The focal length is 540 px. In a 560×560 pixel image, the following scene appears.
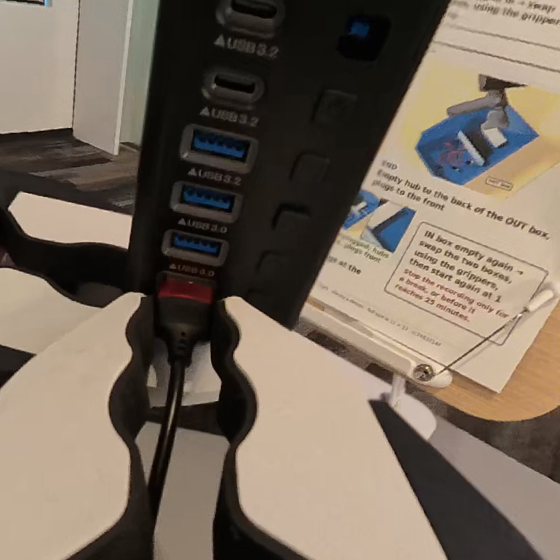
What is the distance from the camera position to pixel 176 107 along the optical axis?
108mm

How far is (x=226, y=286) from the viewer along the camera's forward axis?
138 mm

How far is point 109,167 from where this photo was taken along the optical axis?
320.4 cm

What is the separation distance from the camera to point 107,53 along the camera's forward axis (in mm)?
3245

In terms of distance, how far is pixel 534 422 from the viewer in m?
1.966

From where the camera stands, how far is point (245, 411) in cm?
9.4
